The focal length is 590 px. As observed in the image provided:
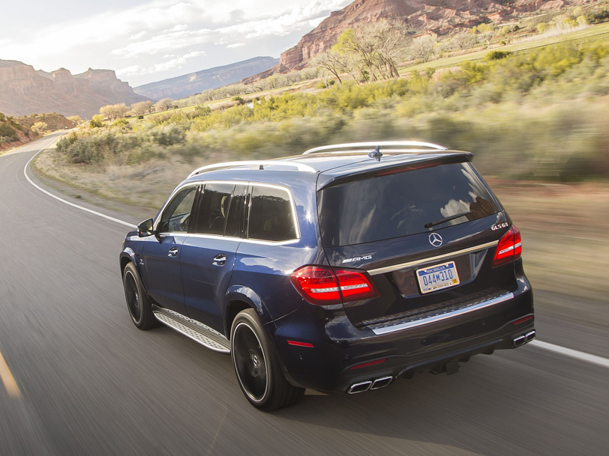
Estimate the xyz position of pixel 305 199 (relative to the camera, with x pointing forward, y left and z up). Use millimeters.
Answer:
(3639, -7, 175)

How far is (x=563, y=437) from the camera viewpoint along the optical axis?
3329mm

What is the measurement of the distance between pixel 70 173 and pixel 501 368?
33576 mm

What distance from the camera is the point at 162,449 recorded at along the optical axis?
12.2 ft

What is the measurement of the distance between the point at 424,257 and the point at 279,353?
1.06 m

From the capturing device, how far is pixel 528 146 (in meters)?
11.2

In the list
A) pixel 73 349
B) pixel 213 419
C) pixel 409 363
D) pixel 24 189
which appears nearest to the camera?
pixel 409 363

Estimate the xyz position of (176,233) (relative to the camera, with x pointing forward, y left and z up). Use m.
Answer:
(5.17, 1.11, -0.05)

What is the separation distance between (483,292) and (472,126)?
9.62m

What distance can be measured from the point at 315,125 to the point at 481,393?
514 inches

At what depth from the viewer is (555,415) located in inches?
141

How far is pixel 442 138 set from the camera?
13.1 meters

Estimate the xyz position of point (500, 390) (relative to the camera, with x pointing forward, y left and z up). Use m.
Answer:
(3.98, -1.32, -1.10)

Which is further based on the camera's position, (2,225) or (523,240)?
(2,225)

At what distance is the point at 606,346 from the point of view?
4571 millimetres

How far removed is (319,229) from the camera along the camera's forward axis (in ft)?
11.4

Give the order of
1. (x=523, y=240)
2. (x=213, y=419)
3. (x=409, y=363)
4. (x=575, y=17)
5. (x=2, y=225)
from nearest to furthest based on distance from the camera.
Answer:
(x=409, y=363) < (x=213, y=419) < (x=523, y=240) < (x=2, y=225) < (x=575, y=17)

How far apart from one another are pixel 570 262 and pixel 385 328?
4.36 metres

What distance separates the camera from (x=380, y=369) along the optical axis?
3.39 metres

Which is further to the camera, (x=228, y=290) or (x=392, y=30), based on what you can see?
(x=392, y=30)

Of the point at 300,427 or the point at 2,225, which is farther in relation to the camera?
the point at 2,225

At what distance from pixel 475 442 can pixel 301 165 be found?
6.52 ft

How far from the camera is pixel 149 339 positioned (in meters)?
5.92
